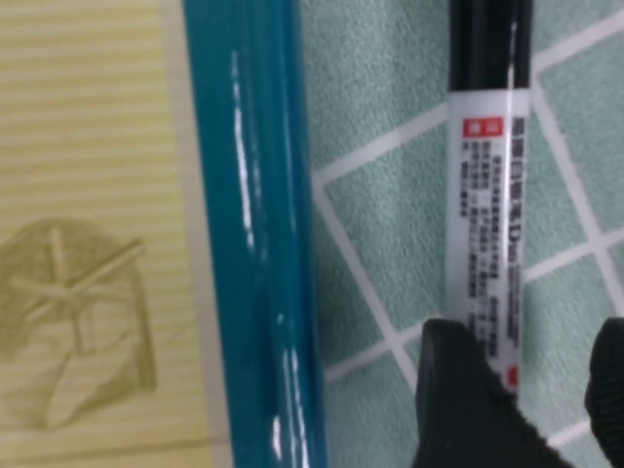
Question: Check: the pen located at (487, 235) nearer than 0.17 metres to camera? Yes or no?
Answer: Yes.

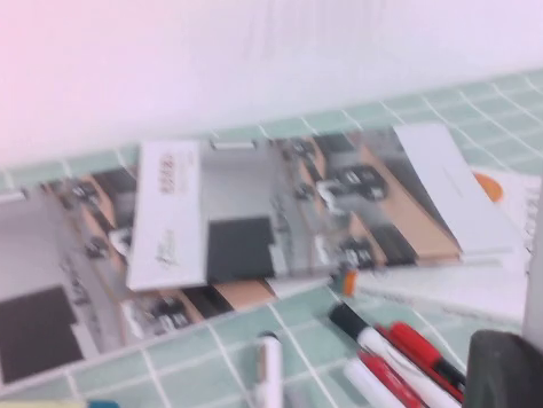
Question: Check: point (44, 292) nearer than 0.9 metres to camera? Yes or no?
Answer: Yes.

